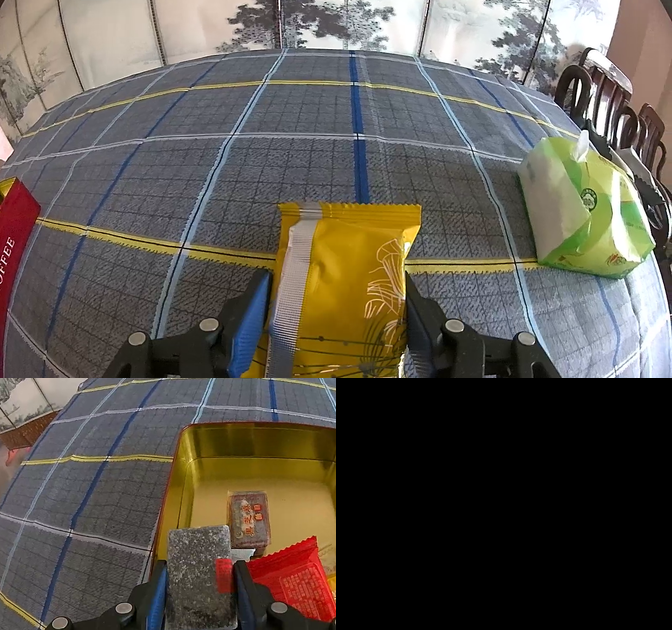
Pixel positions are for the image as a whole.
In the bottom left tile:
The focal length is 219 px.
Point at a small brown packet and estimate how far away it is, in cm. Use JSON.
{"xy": [249, 520], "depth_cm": 16.5}
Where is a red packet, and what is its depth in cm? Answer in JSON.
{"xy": [294, 581], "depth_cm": 11.0}
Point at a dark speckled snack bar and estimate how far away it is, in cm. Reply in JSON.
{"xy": [198, 589], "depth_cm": 10.0}
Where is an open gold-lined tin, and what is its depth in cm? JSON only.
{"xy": [273, 439], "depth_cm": 20.0}
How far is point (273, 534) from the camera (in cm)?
18.4
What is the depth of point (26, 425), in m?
1.17
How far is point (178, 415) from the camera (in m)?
0.29
